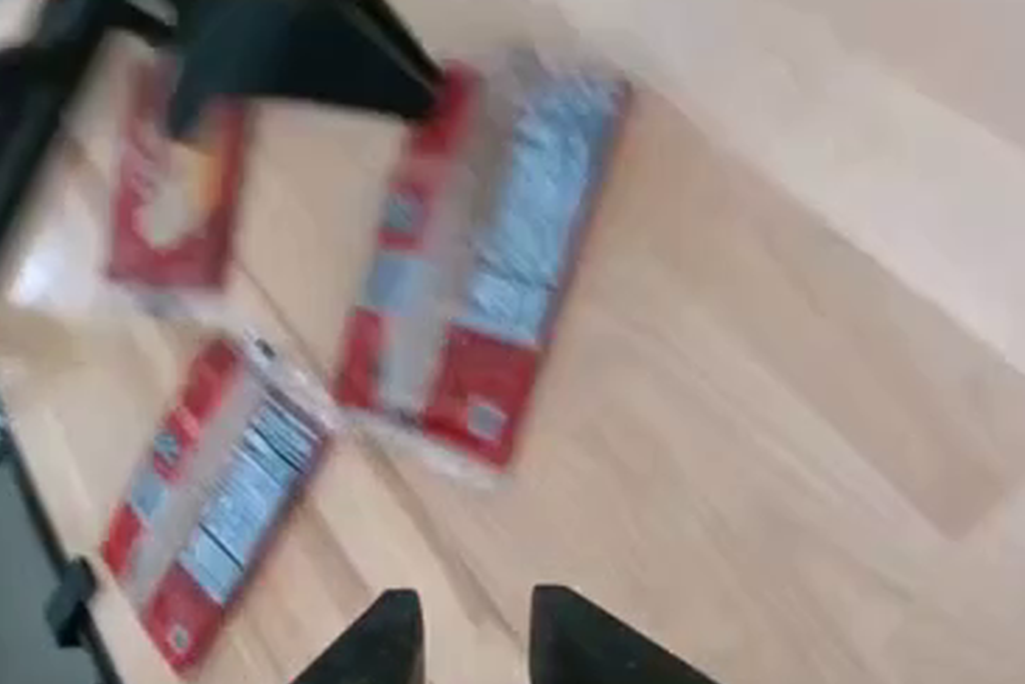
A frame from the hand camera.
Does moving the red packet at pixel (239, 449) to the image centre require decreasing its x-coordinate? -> no
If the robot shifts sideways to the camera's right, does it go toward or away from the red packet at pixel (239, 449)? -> away from
